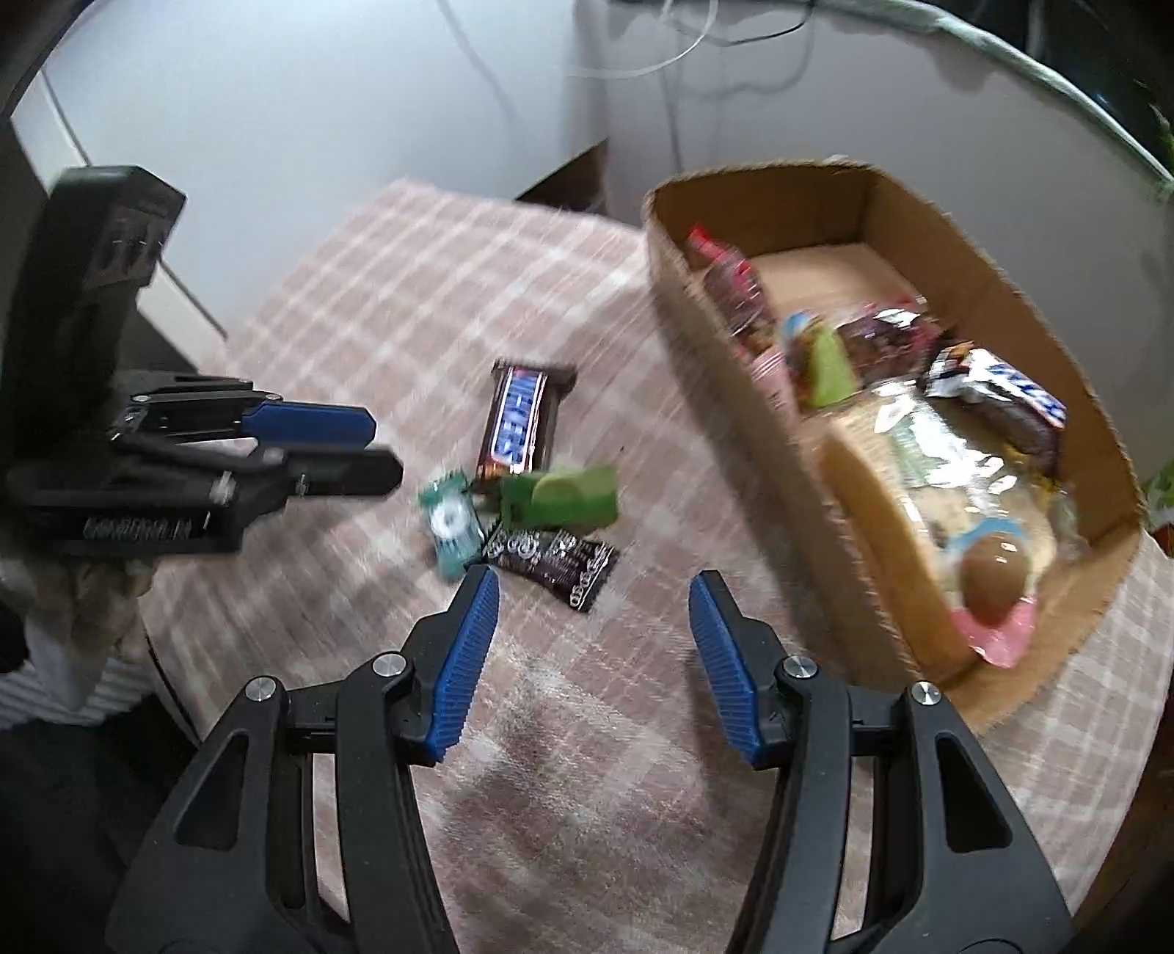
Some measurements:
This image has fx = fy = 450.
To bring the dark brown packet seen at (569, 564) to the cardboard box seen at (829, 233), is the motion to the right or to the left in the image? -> right
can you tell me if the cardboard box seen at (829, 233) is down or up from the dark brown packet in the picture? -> up
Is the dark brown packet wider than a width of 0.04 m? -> no
